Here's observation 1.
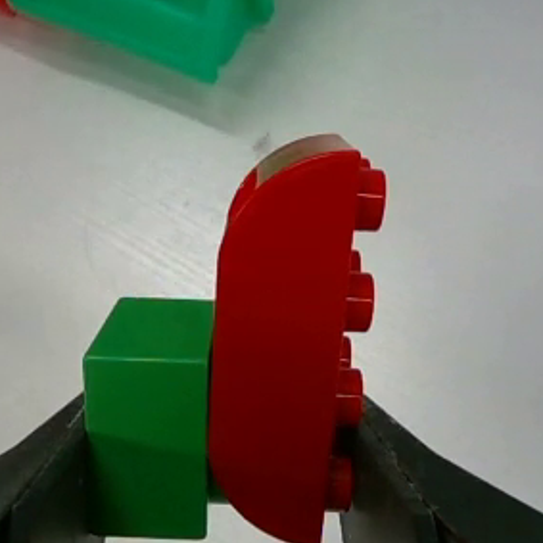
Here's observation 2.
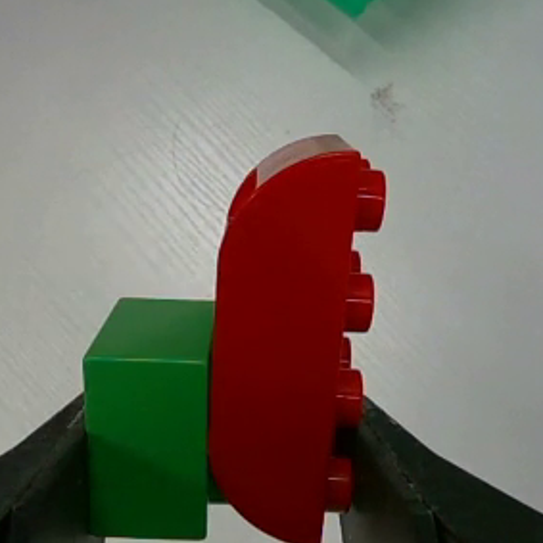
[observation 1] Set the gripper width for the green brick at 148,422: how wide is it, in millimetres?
20
